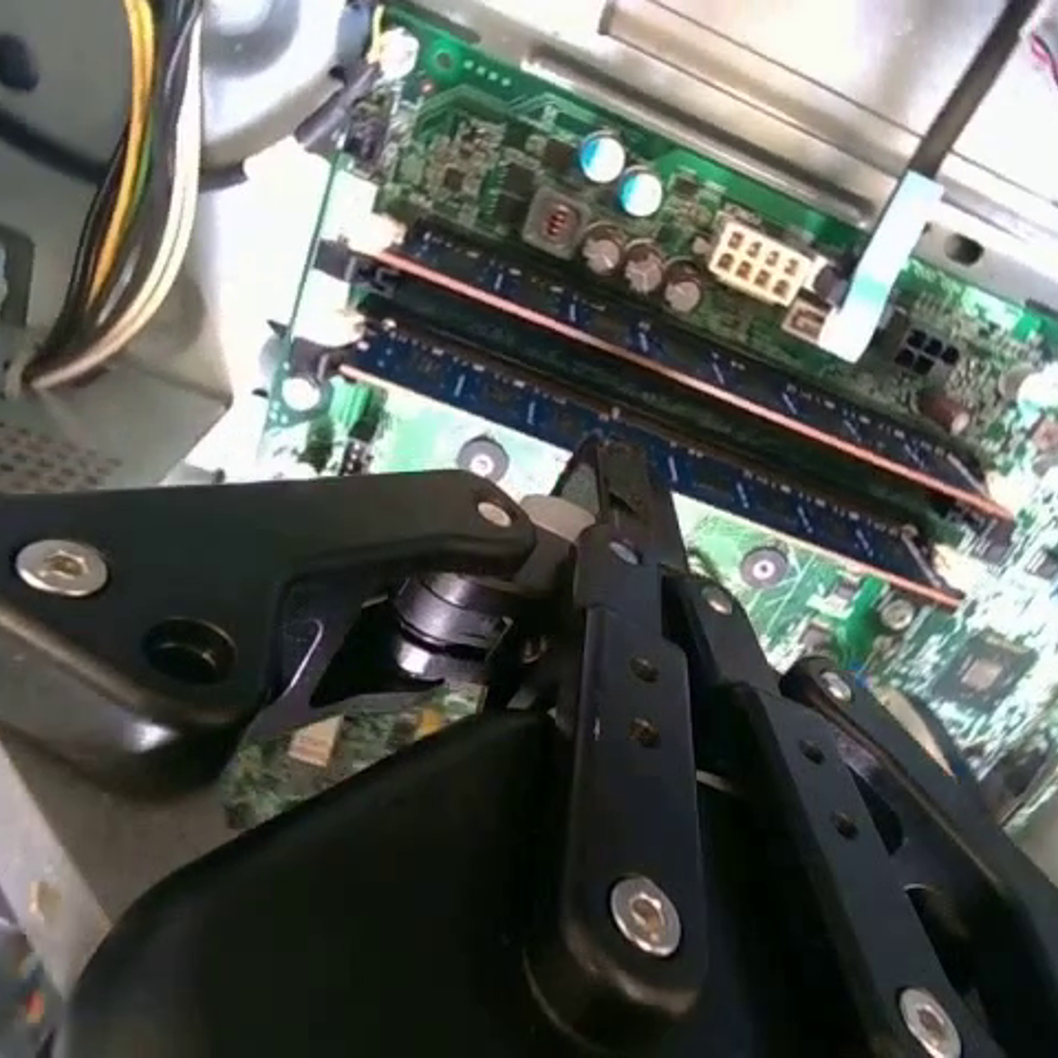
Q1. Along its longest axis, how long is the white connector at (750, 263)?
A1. 2.0 centimeters

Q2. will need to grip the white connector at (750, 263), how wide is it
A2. 1.1 centimeters

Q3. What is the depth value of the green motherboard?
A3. 17.1 centimeters

